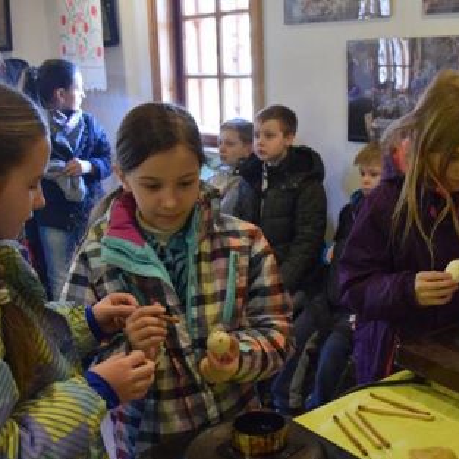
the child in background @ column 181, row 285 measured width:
1.1 feet
